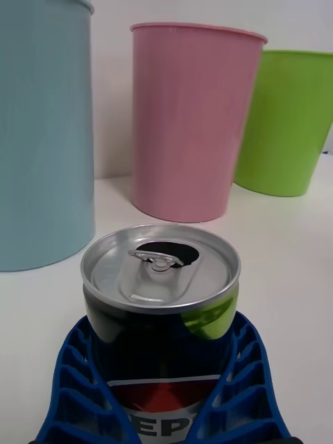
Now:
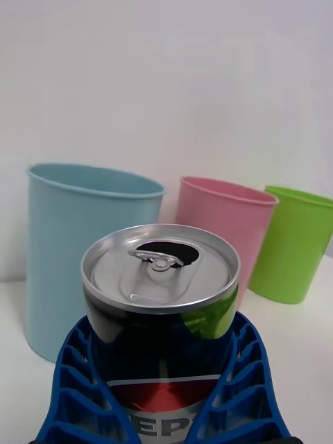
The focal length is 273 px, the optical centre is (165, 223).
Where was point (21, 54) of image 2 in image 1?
out of view
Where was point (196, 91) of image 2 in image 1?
out of view
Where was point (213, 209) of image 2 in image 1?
[175, 52]
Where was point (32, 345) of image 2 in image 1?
out of view
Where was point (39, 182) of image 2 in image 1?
out of view
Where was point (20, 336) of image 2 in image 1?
out of view
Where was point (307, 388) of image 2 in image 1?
[311, 272]
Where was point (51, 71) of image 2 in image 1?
out of view
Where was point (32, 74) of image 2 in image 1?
out of view
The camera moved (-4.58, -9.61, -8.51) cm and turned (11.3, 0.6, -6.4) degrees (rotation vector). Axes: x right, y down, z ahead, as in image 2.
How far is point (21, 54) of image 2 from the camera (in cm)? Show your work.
Match in image 1: out of view, so can't triangulate
Depth ≈ 37.6 cm
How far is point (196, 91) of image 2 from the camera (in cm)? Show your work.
Match in image 1: out of view, so can't triangulate
Depth ≈ 49.9 cm
